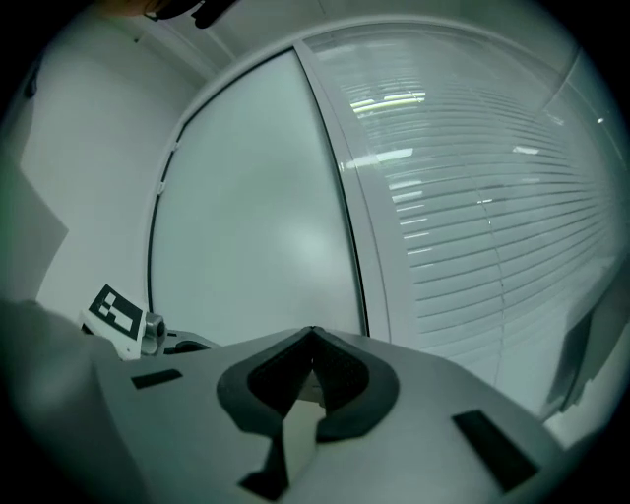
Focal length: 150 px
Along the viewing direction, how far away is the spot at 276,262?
By my estimate, the spot at 276,262 is 0.241 m from the camera.
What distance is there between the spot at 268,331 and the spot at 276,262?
The 3D distance between the spot at 268,331 and the spot at 276,262 comes to 0.118 m.
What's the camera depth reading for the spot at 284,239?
The camera's distance to the spot at 284,239 comes out to 0.241 m.
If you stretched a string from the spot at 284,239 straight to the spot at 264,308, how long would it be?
Straight-line distance, the spot at 284,239 to the spot at 264,308: 0.121 m.
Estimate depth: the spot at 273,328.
From the lens, the spot at 273,328 is about 0.226 m away.
